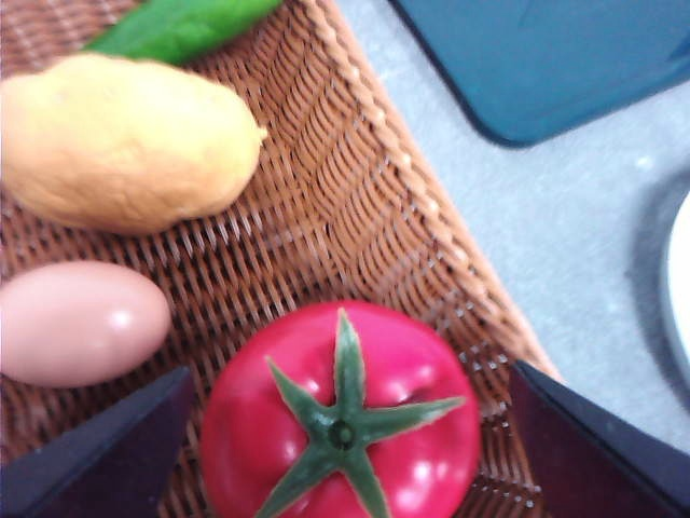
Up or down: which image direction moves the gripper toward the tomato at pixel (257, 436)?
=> down
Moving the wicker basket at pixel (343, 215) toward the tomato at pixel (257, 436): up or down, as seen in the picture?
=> down
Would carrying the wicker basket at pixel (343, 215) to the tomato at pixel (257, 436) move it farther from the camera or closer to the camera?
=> closer
